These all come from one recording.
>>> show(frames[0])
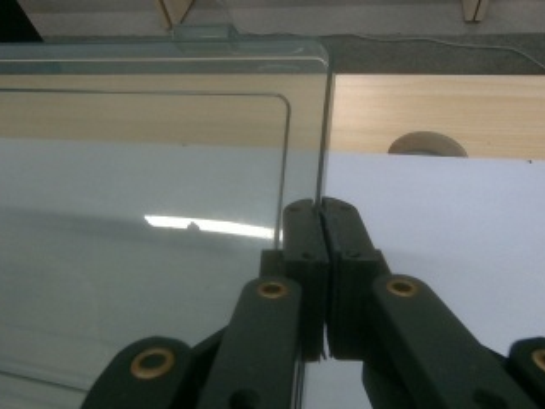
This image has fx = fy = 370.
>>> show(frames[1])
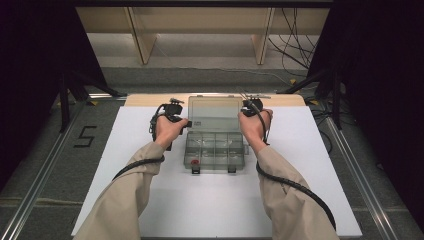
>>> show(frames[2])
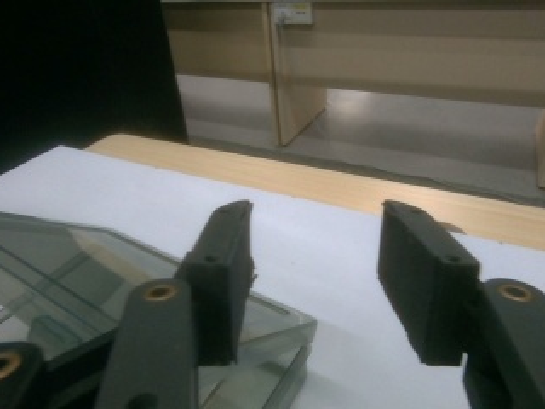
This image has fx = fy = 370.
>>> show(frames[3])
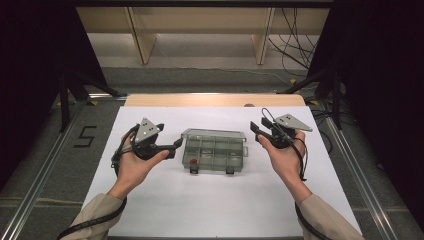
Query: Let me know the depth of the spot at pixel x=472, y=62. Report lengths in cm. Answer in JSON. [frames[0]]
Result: {"answer_cm": 122.1}
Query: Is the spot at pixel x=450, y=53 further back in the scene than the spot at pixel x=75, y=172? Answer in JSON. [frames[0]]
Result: {"answer": true}
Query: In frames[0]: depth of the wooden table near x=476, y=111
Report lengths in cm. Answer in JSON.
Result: {"answer_cm": 24.8}
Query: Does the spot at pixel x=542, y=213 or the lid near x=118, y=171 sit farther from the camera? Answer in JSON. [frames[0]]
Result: {"answer": "lid near x=118, y=171"}
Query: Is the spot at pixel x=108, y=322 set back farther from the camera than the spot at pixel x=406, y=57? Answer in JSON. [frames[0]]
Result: {"answer": false}
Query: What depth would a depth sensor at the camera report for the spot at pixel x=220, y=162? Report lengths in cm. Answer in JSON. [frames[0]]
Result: {"answer_cm": 21.8}
